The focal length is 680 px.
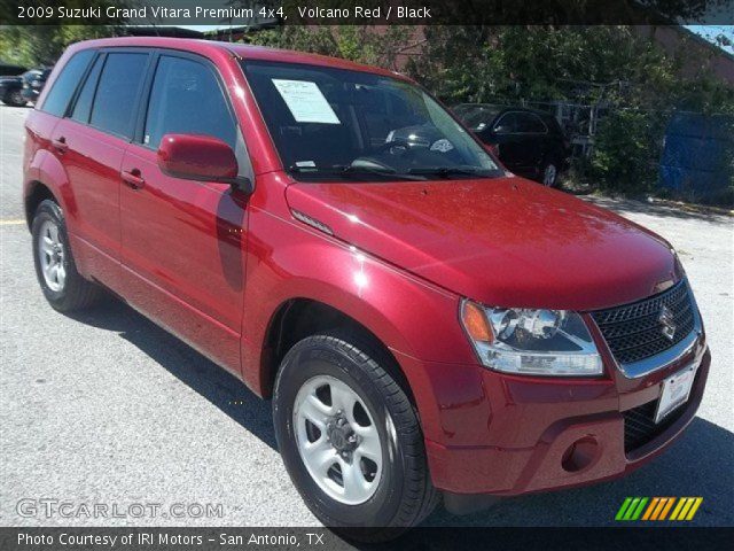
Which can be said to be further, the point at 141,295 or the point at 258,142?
the point at 141,295

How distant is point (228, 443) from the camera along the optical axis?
3330 mm

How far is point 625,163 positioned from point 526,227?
39.1 ft

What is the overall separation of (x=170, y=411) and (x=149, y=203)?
3.61 feet

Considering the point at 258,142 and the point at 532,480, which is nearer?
the point at 532,480

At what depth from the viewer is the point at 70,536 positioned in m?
2.63

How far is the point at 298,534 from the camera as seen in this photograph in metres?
2.72

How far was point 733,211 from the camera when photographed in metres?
12.0

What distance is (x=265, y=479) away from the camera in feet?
10.1

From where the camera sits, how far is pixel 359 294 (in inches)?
93.4

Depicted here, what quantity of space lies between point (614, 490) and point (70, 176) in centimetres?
362

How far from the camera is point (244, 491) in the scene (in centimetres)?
296

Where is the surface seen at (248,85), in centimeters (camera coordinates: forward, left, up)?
(317, 56, 89)

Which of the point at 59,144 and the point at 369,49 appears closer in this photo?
the point at 59,144

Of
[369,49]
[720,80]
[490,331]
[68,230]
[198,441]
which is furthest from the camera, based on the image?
[369,49]

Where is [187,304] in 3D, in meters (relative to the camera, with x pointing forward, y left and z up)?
(3.32, 0.88, -0.14)

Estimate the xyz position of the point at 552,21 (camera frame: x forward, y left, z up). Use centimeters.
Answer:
(1593, -437, 599)

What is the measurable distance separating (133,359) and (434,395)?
2624 millimetres

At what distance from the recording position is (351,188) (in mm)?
2877

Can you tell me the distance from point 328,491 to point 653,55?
14.9 m

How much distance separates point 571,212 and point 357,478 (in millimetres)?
1562

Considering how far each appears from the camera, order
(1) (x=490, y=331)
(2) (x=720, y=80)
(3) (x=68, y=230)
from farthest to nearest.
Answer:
(2) (x=720, y=80) → (3) (x=68, y=230) → (1) (x=490, y=331)

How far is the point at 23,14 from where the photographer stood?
118 ft
